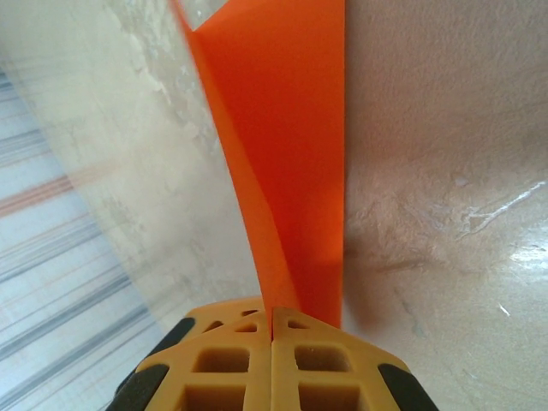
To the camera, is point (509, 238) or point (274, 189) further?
point (274, 189)

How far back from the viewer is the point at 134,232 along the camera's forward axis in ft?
1.423

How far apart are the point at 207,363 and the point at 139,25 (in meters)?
0.197

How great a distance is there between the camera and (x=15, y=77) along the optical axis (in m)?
0.551

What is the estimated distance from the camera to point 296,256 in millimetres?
158

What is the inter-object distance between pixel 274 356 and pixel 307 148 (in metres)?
0.087

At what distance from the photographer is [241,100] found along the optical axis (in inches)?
5.67

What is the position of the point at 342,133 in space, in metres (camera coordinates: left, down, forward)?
(-0.026, -0.026, 0.124)

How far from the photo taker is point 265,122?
5.57 inches

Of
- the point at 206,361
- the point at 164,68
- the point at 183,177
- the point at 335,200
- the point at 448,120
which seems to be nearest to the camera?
the point at 206,361

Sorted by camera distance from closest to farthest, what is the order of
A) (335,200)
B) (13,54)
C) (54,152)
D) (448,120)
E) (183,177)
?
(448,120), (335,200), (183,177), (13,54), (54,152)

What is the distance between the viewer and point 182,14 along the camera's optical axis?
0.163 meters

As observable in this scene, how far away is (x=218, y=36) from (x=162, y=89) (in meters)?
0.087

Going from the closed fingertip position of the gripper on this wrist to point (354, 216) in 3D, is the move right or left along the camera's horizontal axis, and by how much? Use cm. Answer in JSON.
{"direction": "right", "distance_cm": 3.4}

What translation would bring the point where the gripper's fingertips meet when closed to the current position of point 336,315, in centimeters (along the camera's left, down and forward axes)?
(-3.0, 1.9, 6.5)

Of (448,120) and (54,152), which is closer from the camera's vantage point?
(448,120)

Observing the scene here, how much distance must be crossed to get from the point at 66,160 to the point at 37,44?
22.8 centimetres

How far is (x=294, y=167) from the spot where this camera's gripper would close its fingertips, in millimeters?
69

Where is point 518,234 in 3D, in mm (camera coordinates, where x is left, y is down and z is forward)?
(-72, 9, 97)

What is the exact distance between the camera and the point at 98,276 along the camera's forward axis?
628 mm

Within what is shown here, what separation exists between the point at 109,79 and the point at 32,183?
46.6 centimetres

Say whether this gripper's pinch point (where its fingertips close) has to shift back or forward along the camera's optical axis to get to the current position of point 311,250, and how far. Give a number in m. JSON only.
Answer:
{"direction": "forward", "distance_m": 0.060}

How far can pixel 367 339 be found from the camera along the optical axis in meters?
0.174

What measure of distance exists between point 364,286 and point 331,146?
69 mm

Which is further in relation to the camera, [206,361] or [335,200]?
[335,200]

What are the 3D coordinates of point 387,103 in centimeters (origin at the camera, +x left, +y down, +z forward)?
(-3.7, -3.2, 10.9)

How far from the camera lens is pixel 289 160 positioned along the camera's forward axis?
0.467 feet
